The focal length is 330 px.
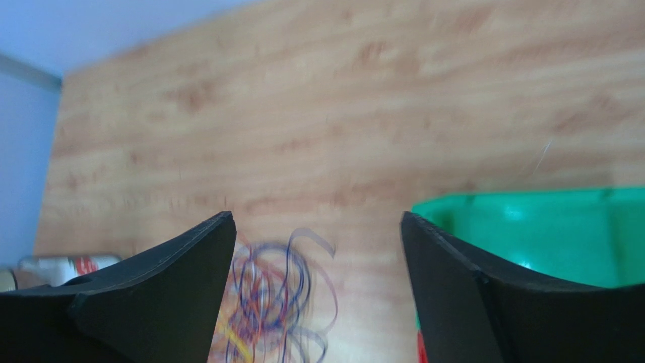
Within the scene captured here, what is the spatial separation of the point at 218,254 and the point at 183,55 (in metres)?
0.60

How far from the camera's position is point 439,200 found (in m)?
0.35

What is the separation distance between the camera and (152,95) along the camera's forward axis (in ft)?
2.05

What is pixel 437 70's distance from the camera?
1.287ft

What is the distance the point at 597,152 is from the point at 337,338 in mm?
330

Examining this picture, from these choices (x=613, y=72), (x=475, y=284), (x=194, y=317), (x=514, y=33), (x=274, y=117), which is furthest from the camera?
(x=274, y=117)

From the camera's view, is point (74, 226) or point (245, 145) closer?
point (245, 145)

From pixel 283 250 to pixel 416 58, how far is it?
0.30 m

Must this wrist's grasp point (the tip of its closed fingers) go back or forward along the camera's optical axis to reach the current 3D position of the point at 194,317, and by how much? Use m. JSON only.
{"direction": "back", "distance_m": 0.048}

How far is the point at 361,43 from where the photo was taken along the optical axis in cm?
44.7

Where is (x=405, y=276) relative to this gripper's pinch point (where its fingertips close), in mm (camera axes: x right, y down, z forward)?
(97, 89, 210)

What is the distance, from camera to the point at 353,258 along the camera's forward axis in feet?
1.27

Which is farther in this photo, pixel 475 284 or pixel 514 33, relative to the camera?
pixel 514 33

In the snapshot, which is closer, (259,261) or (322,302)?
(322,302)

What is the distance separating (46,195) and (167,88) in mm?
399

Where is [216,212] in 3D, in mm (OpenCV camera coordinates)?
(-155, 49, 495)

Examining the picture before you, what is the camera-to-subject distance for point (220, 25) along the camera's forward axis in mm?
579

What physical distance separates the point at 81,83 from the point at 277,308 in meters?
0.72

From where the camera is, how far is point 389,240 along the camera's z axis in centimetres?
37.5

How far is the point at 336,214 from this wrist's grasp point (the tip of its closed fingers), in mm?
263

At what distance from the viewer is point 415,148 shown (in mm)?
384

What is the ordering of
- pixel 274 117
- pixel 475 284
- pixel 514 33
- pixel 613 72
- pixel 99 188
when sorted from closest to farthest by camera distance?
pixel 475 284 → pixel 613 72 → pixel 514 33 → pixel 274 117 → pixel 99 188

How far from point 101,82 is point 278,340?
2.227ft

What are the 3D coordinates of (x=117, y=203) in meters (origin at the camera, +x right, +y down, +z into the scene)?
(-0.377, 0.043, 0.605)

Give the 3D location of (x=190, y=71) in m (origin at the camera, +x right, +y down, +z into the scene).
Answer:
(-0.234, -0.200, 0.593)

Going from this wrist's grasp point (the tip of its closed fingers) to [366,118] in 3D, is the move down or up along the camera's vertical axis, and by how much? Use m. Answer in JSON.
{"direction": "up", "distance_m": 0.097}

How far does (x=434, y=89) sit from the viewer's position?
389 millimetres
